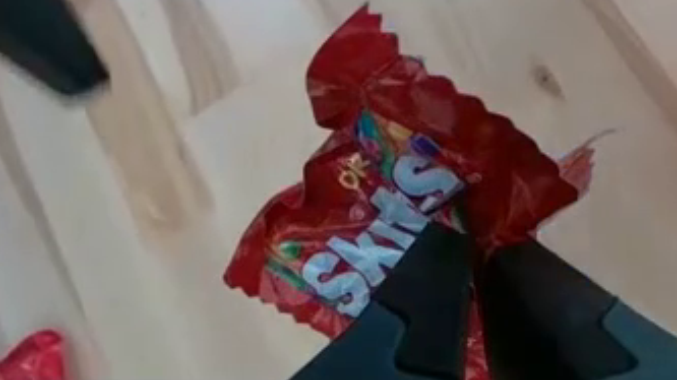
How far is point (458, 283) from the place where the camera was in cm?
8.0

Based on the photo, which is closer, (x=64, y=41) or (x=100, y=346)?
(x=64, y=41)

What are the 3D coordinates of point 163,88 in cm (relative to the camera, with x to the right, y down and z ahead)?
(-9.2, -5.5, 36.5)

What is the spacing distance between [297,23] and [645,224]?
0.199 meters

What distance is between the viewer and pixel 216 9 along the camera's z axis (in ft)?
1.189

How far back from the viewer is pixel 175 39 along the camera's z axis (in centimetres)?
36.7

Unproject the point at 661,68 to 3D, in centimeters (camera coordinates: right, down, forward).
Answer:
(15.0, -5.6, 28.7)

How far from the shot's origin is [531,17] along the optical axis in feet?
1.013

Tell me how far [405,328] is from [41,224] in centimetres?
34.8

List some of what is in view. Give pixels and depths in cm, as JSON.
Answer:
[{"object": "red candy packet", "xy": [377, 218], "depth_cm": 11.4}]

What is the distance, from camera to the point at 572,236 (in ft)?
0.953

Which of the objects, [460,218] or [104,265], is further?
[104,265]

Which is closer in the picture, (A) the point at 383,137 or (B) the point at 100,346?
(A) the point at 383,137

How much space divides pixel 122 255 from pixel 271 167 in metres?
0.090

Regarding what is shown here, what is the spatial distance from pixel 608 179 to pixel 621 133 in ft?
0.074

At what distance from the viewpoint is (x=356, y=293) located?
0.123 m

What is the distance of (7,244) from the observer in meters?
0.381

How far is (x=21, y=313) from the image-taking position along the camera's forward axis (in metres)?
0.372
